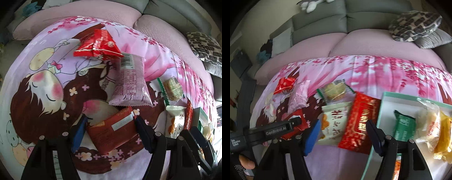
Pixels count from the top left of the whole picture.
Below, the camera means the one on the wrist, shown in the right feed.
spatial distance the teal-rimmed box @ (382, 104) to the white packet @ (334, 122) ... 93mm
point (293, 83) depth (from camera) ... 249mm
relative depth the white packet @ (334, 122) wrt the green packet @ (403, 127) ... 43mm
camera-nearest of the teal-rimmed box @ (382, 104) and the pink sofa seat @ (354, 45) ... the teal-rimmed box
range to point (292, 102) ... 183mm
